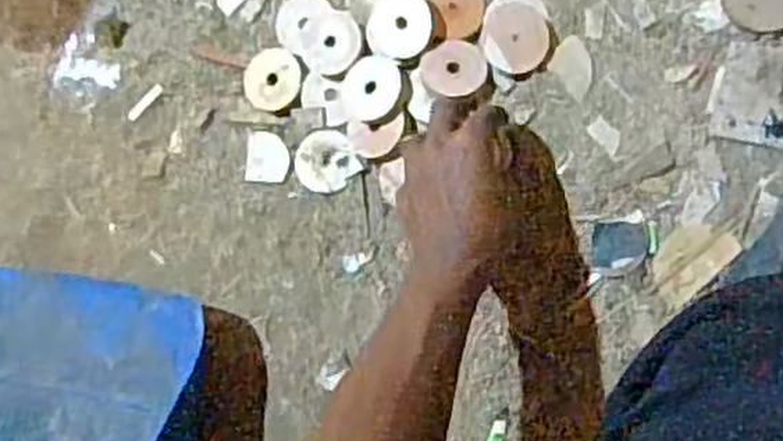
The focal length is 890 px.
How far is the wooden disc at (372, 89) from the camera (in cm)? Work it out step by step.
Edge pixels: (371, 55), (371, 124)
Real size ≈ 5.5 cm
Size in pixels = 124 − 55 = 69 px
Depth = focal length × real size / size in pixels = 890 × 5.5 / 69 = 70.9 cm
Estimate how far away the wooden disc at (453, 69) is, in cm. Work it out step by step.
Edge pixels: (418, 69), (488, 69)
Real size ≈ 5.5 cm
Size in pixels = 488 − 418 = 70 px
Depth = focal length × real size / size in pixels = 890 × 5.5 / 70 = 69.9 cm
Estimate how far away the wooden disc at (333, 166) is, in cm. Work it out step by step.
Edge pixels: (293, 165), (363, 165)
Real size ≈ 5.7 cm
Size in pixels = 363 − 293 = 70 px
Depth = focal length × real size / size in pixels = 890 × 5.7 / 70 = 72.5 cm
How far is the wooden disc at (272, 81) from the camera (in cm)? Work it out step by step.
Edge pixels: (272, 47), (272, 114)
Real size ≈ 5.5 cm
Size in pixels = 114 − 47 = 67 px
Depth = focal length × real size / size in pixels = 890 × 5.5 / 67 = 73.1 cm
